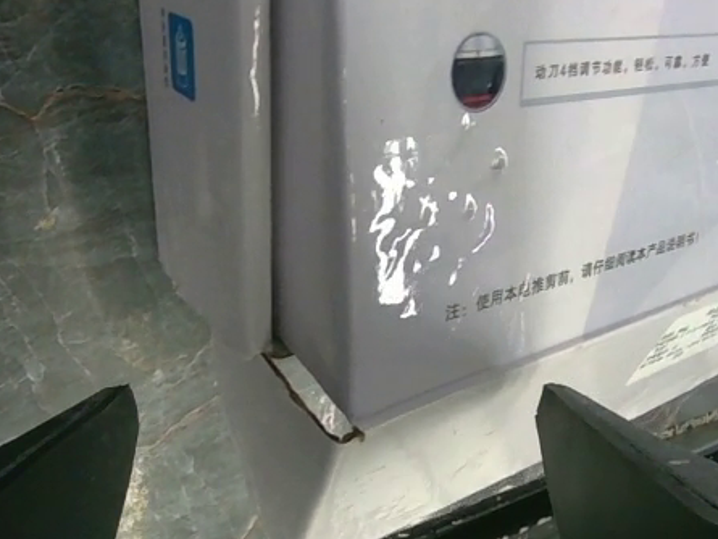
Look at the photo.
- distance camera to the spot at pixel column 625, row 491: 4.0 inches
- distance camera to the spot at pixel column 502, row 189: 5.4 inches
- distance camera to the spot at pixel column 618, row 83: 5.8 inches
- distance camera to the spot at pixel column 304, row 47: 4.6 inches
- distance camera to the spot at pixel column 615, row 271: 6.5 inches
